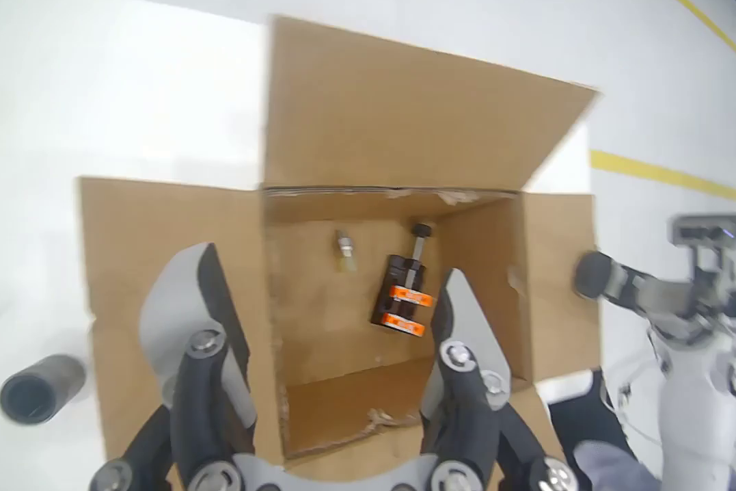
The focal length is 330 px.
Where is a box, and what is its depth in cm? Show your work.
Position in the image: (383, 135)
Endpoints: (335, 29), (343, 444)
Span in the image = √((343 − 335)² + (444 − 29)²) = 415 px
Real span ≈ 32.4 cm
Distance = focal length × real span ÷ span in the image = 330 × 32.4 ÷ 415 = 25.8 cm
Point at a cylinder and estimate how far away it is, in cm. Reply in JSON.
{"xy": [34, 393], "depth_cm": 27.6}
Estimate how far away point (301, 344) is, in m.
0.439
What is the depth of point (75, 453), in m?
0.344
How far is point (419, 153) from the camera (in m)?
0.285
